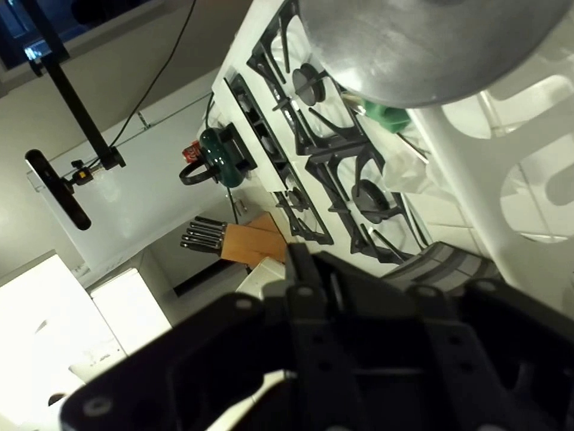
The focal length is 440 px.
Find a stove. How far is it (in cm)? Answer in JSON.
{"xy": [324, 157], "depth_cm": 77.4}
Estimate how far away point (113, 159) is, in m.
0.813
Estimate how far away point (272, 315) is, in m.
0.124
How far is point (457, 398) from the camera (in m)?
0.076
